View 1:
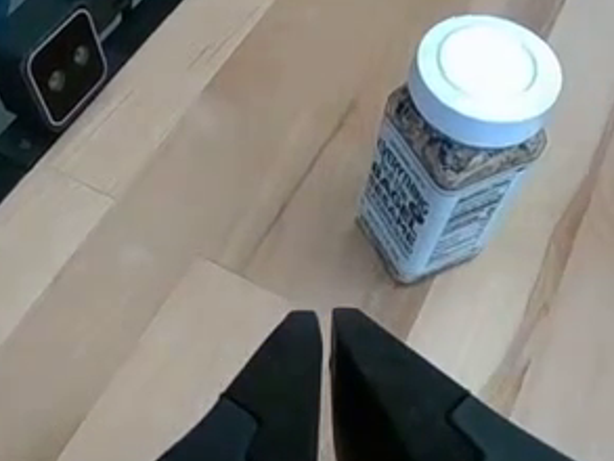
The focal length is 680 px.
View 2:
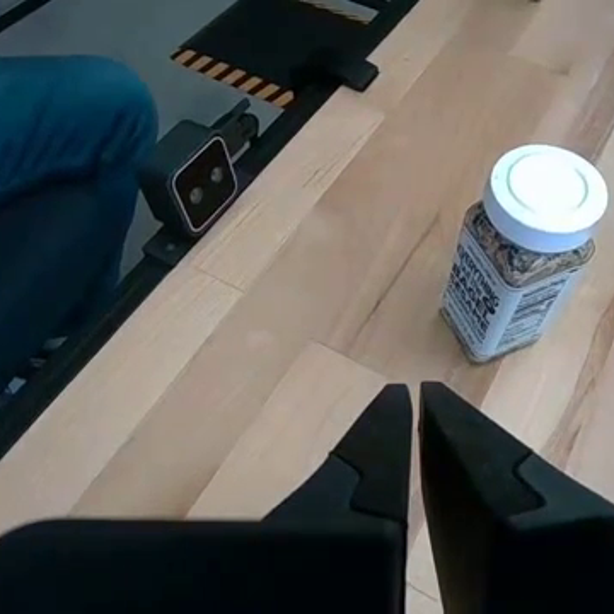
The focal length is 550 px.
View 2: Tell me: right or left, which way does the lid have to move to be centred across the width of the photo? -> Left
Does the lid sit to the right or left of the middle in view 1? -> Right
